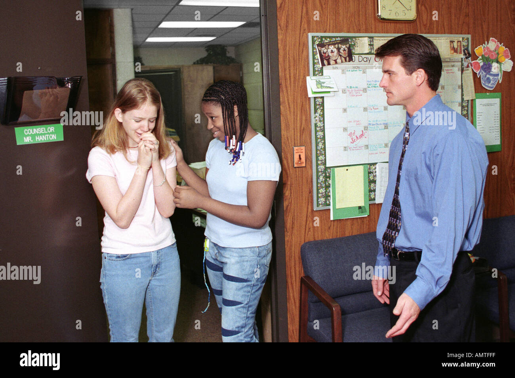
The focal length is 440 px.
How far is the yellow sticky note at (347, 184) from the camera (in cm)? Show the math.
Endpoints: (349, 166), (349, 207)
Physical size ≈ 24.4 cm
Size in pixels = 207 − 166 = 41 px
Distance = focal length × physical size / size in pixels = 440 × 24.4 / 41 = 261.9 cm
